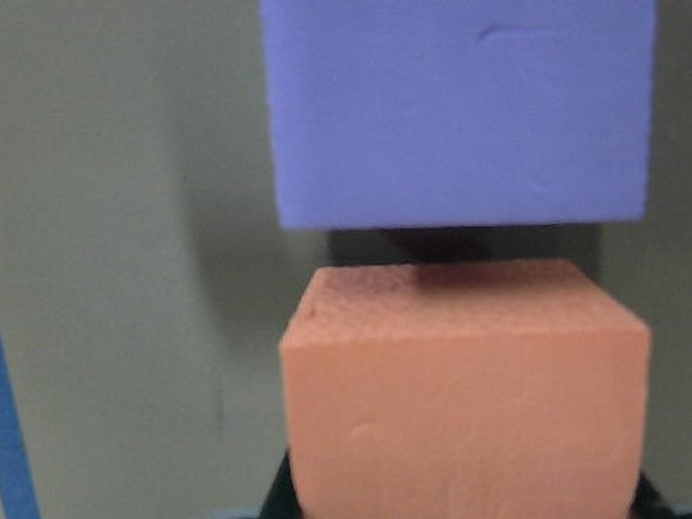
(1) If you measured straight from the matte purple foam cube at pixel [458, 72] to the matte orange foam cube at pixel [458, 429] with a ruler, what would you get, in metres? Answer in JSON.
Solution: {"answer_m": 0.055}
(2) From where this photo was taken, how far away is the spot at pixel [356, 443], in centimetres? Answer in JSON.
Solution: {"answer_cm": 11.1}
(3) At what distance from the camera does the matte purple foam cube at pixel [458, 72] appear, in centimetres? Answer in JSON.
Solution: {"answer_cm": 10.8}
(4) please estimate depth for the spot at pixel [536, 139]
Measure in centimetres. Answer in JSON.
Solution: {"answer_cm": 11.0}
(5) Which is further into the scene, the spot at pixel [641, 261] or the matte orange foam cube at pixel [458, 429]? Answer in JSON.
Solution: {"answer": "spot at pixel [641, 261]"}
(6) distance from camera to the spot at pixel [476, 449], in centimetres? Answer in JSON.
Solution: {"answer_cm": 11.0}
